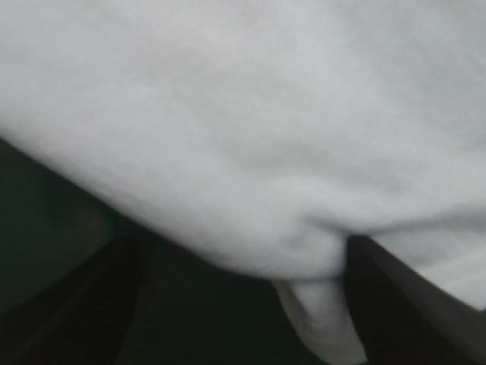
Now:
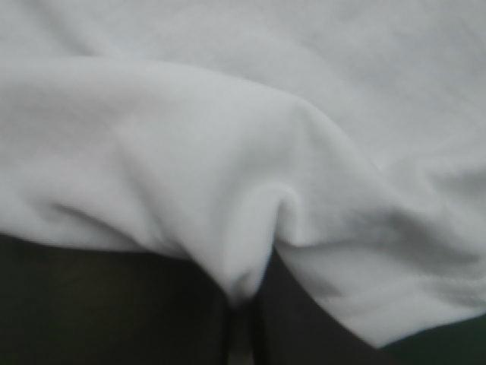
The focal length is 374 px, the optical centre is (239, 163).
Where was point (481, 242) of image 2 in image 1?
out of view
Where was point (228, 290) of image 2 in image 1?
on the gripper
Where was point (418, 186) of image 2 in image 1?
out of view
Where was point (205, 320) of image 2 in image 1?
on the gripper
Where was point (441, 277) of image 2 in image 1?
out of view
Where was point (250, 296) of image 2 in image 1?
on the gripper
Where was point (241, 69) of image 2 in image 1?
out of view
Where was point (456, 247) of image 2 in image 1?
out of view
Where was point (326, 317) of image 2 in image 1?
on the gripper
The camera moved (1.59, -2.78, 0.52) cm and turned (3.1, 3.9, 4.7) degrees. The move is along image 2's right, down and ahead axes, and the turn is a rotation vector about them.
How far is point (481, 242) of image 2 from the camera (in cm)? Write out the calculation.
In image 1: out of view, so can't triangulate
Depth by eye ~ 11.6 cm
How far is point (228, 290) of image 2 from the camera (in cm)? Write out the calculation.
In image 1: it moves with the camera, so can't triangulate
Depth by eye ~ 9.1 cm
